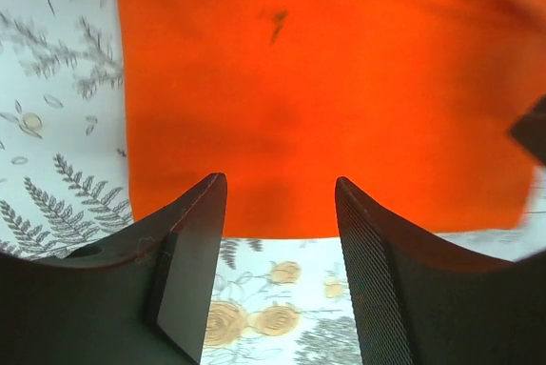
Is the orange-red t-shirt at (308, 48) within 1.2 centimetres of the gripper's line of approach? No
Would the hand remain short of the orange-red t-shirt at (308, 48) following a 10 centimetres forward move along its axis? No
